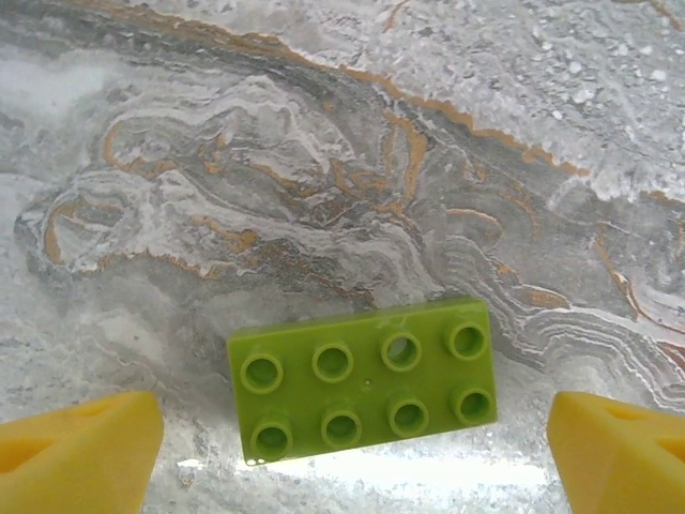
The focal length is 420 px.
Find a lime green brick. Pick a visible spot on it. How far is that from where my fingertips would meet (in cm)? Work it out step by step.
Where the fingertips would meet: at (353, 415), depth ≈ 9.3 cm
Lime green brick: at (322, 386), depth ≈ 9.8 cm
Forward = object depth - fingertip depth = 9.8 - 9.3 = 0.5 cm
Right of the fingertips ≈ -0.7 cm
Down from the fingertips ≈ -0.5 cm
Distance = √(forward² + right² + down²) = √(0.5² + (-0.7)² + (-0.5)²) = 1.0 cm
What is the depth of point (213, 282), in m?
0.105
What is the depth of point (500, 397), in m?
0.115
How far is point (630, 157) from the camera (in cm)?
11.5
